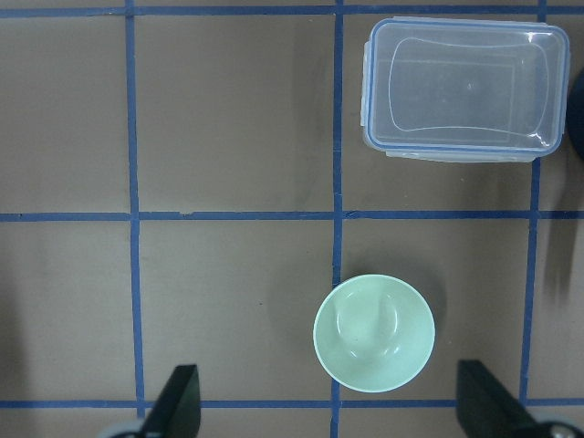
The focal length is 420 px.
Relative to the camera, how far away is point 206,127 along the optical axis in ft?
1.659

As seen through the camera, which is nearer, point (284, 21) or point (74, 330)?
point (284, 21)

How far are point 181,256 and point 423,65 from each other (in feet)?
1.144

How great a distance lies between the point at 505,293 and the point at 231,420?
14.94 inches

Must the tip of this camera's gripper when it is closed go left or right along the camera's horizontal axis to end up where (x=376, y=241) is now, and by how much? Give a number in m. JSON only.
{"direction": "right", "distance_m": 0.089}

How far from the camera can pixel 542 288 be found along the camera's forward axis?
523 millimetres

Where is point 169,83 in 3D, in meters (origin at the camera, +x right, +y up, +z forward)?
(-0.147, 0.160, 0.501)

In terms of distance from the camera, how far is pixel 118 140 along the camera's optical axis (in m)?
0.507

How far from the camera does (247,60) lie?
49.8cm

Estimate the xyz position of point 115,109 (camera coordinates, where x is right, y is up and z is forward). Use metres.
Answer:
(-0.212, 0.131, 0.504)

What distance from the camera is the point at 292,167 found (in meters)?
0.510

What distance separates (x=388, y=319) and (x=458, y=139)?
22.9cm

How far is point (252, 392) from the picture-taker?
0.537m

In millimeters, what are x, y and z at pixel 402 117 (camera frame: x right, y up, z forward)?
(110, 103, 431)

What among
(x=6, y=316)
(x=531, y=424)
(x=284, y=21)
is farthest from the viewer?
(x=6, y=316)

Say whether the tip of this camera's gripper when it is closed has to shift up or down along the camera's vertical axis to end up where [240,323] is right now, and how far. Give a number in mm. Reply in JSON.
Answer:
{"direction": "down", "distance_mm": 72}

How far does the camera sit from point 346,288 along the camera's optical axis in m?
0.509

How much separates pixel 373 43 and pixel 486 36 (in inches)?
4.60

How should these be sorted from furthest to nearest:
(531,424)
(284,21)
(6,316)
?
(6,316) → (284,21) → (531,424)

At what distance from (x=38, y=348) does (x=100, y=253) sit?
0.148 meters

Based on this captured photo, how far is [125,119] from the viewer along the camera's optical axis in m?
0.505

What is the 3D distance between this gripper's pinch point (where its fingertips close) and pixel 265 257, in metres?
0.363

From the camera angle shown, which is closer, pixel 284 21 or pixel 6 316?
pixel 284 21

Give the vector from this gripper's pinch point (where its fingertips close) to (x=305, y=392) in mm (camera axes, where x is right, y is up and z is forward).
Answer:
(3, -162, 377)

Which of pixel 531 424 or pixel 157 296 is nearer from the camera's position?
pixel 531 424

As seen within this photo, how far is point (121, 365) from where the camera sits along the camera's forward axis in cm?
53.4

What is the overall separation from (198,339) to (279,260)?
14.3 centimetres
